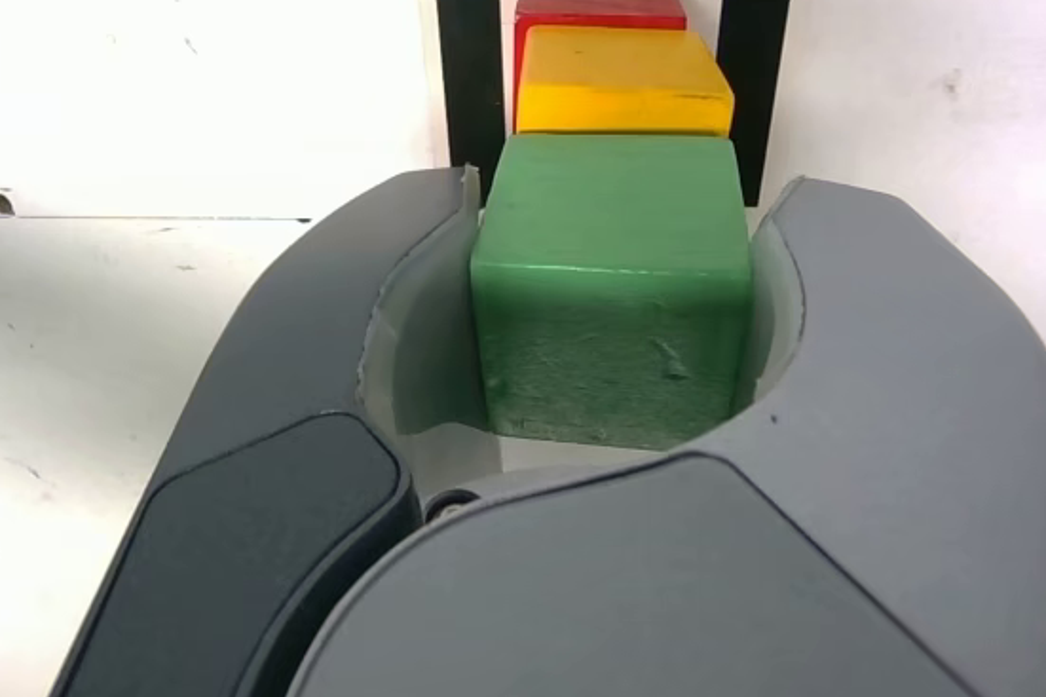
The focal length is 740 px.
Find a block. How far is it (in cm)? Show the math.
Location: (627, 82)
Edges: (523, 79), (726, 83)
Size in pixels = √((726 − 523)² + (83 − 79)²) = 203 px
Actual size ≈ 3.8 cm
Depth = focal length × actual size ÷ size in pixels = 740 × 3.8 ÷ 203 = 13.9 cm
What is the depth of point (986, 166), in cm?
22.2
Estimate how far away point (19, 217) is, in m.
0.265
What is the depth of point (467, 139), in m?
0.233
